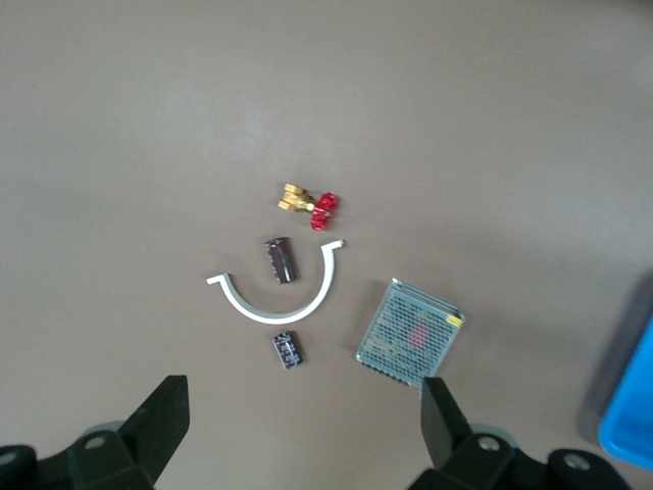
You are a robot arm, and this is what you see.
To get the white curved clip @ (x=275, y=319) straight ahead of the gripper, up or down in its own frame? Down
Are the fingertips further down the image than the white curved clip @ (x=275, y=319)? Yes
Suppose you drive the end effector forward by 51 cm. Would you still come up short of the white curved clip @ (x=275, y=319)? No
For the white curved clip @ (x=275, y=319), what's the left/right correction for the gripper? 6.6 cm left
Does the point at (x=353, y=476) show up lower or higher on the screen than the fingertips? Lower
